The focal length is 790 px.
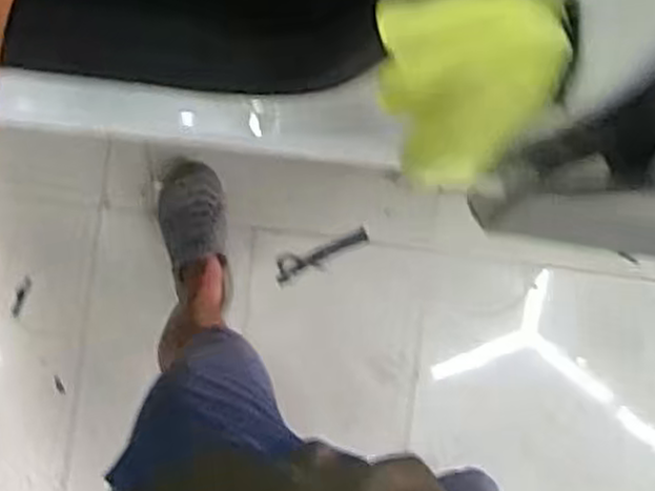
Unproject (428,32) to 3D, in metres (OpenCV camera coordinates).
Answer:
(0.077, -0.162, 0.601)

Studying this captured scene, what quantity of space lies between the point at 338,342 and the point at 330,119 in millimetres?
603

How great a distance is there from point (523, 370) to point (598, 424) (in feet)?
0.548

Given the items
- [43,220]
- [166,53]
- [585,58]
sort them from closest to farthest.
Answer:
1. [585,58]
2. [166,53]
3. [43,220]

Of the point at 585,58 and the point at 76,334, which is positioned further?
the point at 76,334

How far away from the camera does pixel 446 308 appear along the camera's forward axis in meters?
1.552

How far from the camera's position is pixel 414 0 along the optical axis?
586 millimetres

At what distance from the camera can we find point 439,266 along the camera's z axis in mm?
1532

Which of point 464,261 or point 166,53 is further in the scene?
point 464,261

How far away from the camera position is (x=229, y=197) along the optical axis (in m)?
1.437

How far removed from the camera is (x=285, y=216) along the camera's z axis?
4.812ft

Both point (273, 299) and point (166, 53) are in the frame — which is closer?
point (166, 53)

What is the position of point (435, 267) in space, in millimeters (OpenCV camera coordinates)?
(210, 43, 1531)

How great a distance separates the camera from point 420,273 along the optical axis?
1524mm

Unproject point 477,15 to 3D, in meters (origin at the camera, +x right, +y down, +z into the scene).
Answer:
(0.109, -0.167, 0.576)

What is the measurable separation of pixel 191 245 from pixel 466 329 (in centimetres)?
57.9

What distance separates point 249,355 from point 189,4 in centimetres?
42.4

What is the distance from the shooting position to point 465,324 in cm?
157.3

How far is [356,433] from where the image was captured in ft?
4.900

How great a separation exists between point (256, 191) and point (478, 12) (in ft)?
2.977

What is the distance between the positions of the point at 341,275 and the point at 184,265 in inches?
11.83

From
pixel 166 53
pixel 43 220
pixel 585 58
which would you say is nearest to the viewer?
pixel 585 58

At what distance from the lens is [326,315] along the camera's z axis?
1.497m
